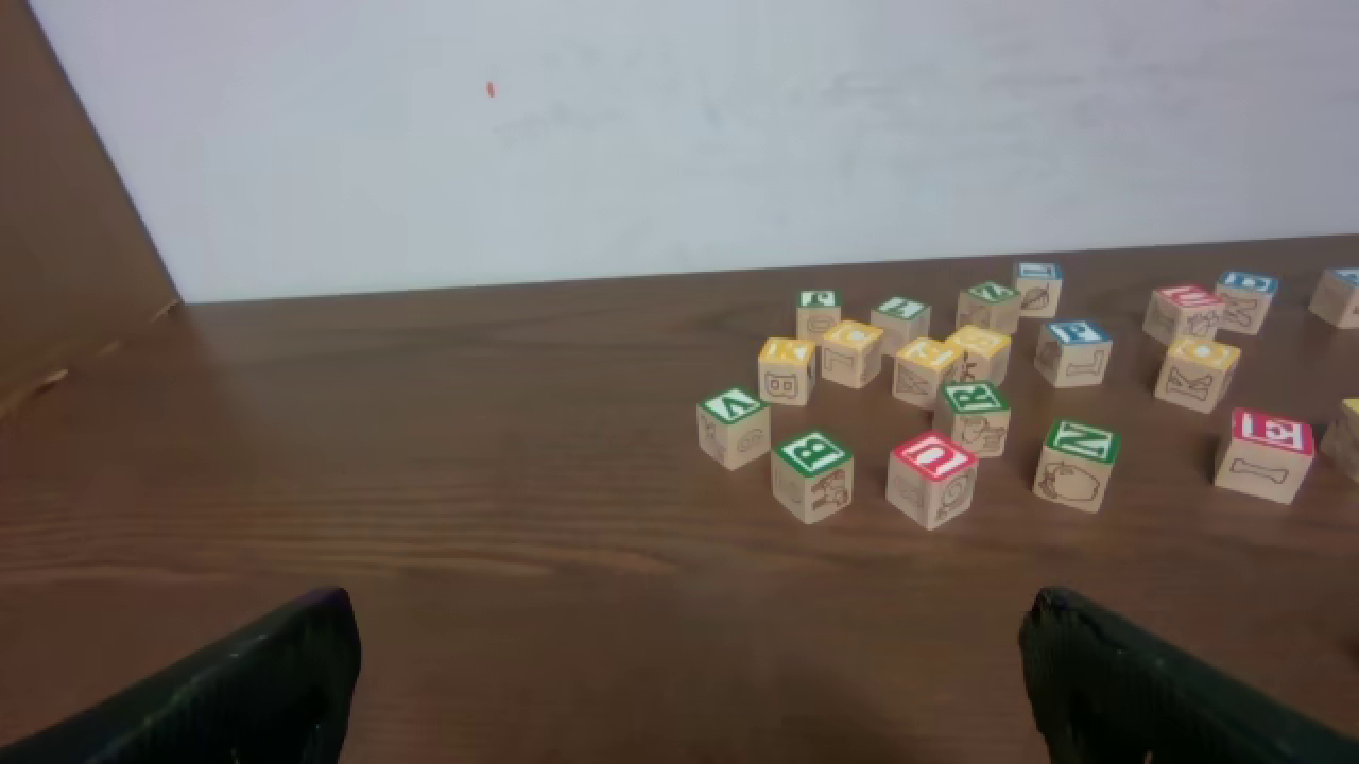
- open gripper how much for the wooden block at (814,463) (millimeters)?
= 38
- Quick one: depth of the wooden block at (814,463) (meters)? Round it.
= 0.33
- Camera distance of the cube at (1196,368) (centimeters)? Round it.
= 38
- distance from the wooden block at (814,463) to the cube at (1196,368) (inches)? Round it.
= 9
